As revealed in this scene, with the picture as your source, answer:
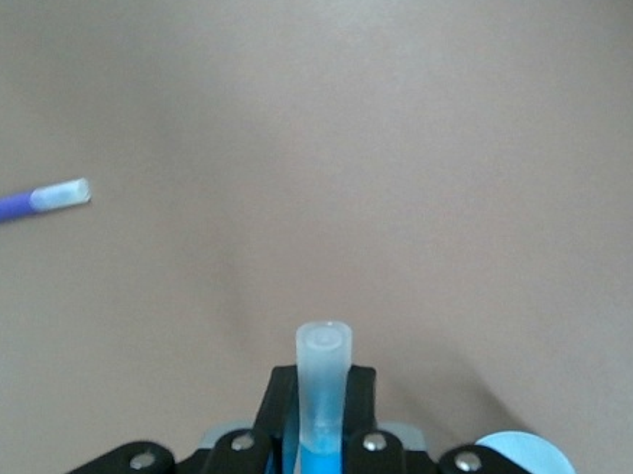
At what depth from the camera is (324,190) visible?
1.214 ft

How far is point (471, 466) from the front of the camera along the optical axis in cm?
10.9

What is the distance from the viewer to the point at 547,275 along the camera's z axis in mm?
344

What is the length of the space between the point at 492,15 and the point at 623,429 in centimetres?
27.5

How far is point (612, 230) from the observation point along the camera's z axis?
0.335 metres

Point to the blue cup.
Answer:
[534, 466]

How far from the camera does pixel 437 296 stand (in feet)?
1.175

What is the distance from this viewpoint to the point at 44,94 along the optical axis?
1.334 feet

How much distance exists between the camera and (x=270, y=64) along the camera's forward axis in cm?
37.4

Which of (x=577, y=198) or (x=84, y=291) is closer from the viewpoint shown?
(x=577, y=198)

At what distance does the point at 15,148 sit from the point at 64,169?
4.2 cm

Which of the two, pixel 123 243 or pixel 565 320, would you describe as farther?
pixel 123 243

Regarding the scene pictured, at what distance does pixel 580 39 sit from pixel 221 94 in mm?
238

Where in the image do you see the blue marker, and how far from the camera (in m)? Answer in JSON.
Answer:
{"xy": [323, 473], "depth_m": 0.156}

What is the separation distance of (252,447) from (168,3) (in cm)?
34.8

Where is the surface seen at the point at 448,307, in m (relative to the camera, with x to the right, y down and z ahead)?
(0.085, 0.045, 0.357)

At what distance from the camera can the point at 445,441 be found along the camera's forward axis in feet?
1.182

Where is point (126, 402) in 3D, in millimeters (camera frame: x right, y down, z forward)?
(-129, 113, 402)
